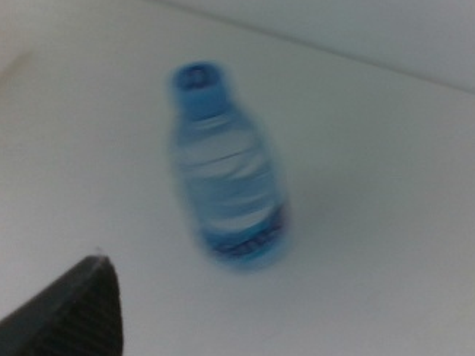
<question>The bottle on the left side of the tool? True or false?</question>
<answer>true</answer>
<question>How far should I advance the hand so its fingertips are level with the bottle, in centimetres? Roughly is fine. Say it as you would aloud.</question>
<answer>twenty-four centimetres</answer>
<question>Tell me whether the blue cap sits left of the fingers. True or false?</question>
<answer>true</answer>
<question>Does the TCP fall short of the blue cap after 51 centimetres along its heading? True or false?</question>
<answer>false</answer>
